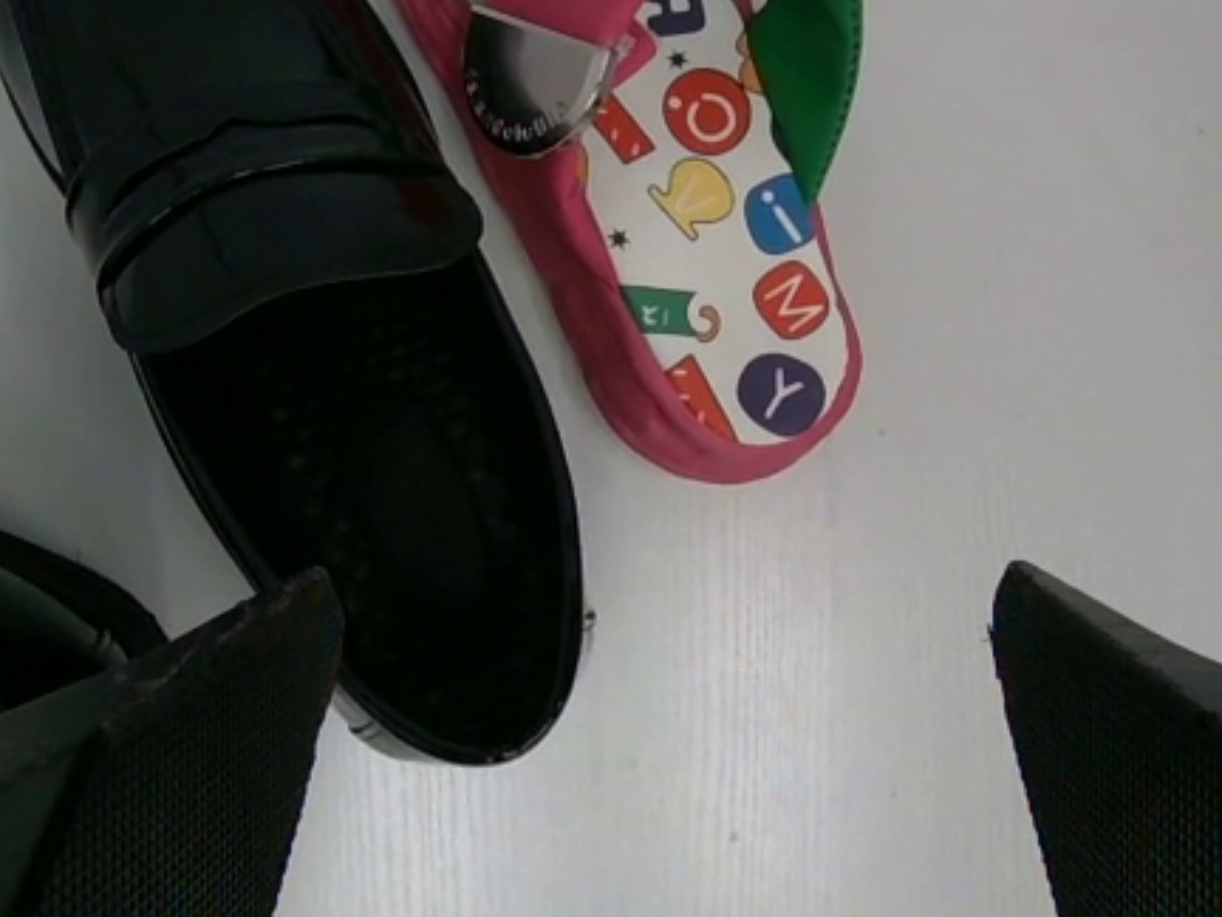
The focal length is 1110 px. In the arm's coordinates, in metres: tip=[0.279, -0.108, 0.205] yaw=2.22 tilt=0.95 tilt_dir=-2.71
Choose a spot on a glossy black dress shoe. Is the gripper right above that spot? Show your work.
Glossy black dress shoe: pixel (272, 219)
Spot straight below the gripper: (518, 555)
Gap right in the image ≈ -0.057 m
Gap up in the image ≈ 0.074 m
Image right, in the arm's axes = (cos(yaw), sin(yaw)) = (cos(2.22), sin(2.22)) = (-0.605, 0.797)
Image up, in the arm's axes = (-sin(yaw), cos(yaw)) = (-0.797, -0.605)
Move = gap right × image right + gap up × image up = -0.057 × (-0.605, 0.797) + 0.074 × (-0.797, -0.605) = (-0.024, -0.090) m
New position = tip + move = (0.279, -0.108) + (-0.024, -0.090) = (0.255, -0.198) m
Distance to move = √((-0.024)² + (-0.090)²) = 0.093 m
Lined up (within 0.02 m)? 0.093 ≥ 0.02, so no
